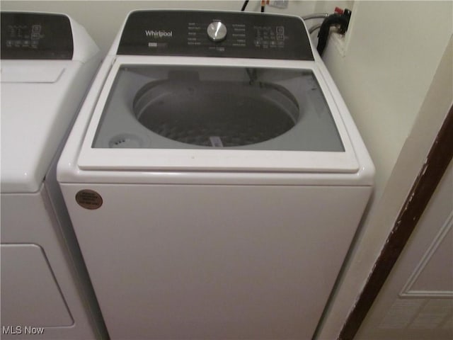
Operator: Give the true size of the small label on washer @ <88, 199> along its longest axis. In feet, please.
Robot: 0.2 feet.
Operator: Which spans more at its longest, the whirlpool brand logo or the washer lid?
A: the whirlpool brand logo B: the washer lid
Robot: B
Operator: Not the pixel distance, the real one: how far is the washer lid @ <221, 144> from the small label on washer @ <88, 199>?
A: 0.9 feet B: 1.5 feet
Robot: B
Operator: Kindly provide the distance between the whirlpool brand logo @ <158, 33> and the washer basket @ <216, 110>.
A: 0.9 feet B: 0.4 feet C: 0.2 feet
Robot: A
